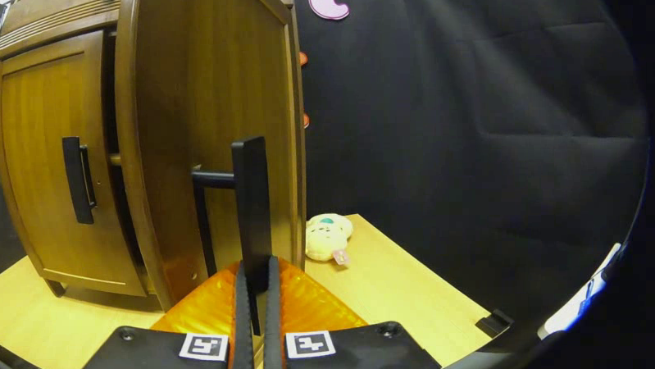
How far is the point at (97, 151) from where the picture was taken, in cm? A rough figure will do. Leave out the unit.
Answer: 26
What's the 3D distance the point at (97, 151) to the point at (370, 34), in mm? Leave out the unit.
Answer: 1051
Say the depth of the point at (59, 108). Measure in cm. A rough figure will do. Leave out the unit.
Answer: 21
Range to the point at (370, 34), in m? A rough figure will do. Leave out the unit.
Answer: 0.90
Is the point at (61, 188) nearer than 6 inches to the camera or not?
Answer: Nope
